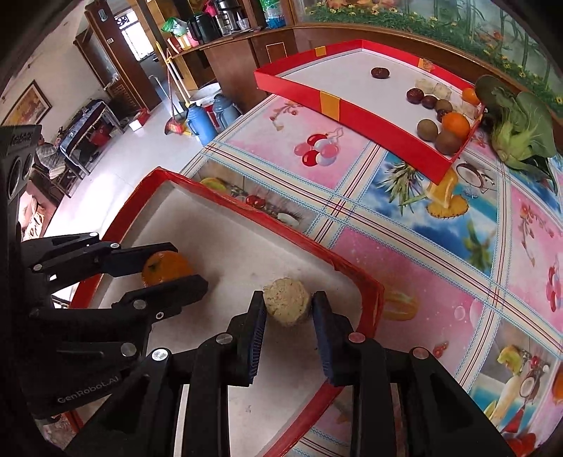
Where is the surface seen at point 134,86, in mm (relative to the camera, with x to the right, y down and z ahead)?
(-2206, -2253, 1914)

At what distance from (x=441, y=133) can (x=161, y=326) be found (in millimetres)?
291

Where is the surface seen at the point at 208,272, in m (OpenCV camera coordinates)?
(-0.056, 0.021, 0.145)

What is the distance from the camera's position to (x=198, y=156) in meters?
0.200

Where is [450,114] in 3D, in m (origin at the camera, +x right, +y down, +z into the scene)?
(0.166, -0.129, 0.143)

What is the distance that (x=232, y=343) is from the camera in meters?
0.075

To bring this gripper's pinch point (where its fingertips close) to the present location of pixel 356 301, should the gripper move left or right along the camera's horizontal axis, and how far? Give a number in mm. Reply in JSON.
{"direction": "right", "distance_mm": 41}

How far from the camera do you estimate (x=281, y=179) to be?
17.7 cm

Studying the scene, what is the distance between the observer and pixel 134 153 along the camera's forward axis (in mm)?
1846

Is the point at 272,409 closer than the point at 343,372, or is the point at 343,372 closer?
the point at 343,372

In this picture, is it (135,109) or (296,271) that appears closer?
(296,271)

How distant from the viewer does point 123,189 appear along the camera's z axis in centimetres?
158.9

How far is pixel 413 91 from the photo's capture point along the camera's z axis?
179 mm

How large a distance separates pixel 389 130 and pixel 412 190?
55 millimetres

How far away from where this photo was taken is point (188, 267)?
0.434 feet

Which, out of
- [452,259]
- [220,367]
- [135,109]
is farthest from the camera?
[135,109]

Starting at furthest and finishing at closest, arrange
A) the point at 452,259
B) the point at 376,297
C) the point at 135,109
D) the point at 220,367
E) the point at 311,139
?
the point at 135,109, the point at 311,139, the point at 452,259, the point at 376,297, the point at 220,367

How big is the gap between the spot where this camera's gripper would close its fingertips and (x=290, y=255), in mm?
30

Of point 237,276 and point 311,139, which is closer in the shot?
point 237,276

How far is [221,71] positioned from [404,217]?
1.532m

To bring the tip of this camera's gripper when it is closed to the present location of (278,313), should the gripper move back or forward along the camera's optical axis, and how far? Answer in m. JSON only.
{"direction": "back", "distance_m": 0.023}

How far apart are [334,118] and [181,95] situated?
2053mm

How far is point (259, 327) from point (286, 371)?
0.145 ft

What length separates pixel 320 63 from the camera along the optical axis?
0.263 m

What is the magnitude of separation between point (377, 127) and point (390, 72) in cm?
19.5

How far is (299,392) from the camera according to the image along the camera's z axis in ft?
0.350

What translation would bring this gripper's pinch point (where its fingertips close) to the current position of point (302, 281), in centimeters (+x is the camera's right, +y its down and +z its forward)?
(0.8, -1.2, 0.4)
